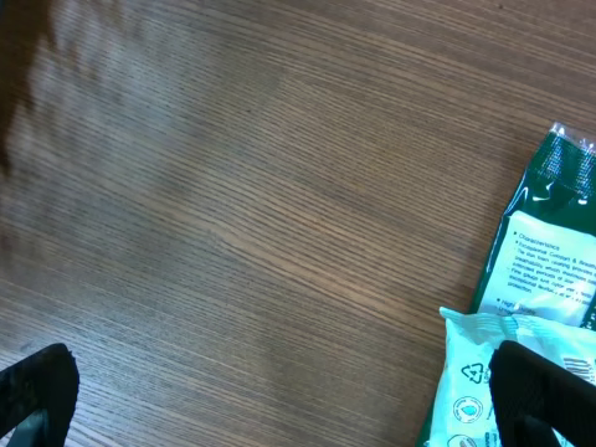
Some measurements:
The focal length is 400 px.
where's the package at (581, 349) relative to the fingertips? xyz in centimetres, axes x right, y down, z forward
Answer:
14.0, 2.5, 9.2
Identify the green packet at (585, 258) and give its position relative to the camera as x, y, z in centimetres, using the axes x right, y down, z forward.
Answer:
15.0, 1.7, 20.0
